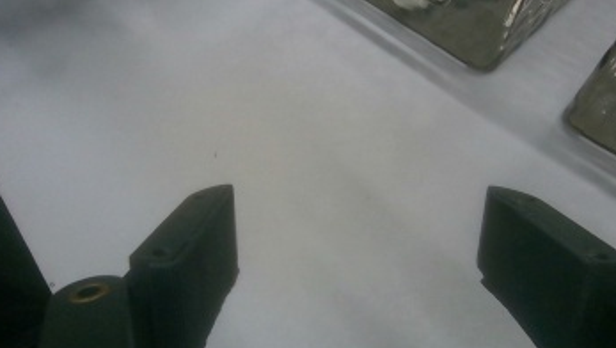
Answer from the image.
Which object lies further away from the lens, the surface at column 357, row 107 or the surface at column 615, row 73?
The surface at column 357, row 107
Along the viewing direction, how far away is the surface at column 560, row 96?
216 millimetres
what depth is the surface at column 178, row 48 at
274 millimetres
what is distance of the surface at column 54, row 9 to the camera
312 millimetres
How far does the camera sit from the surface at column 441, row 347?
166 millimetres
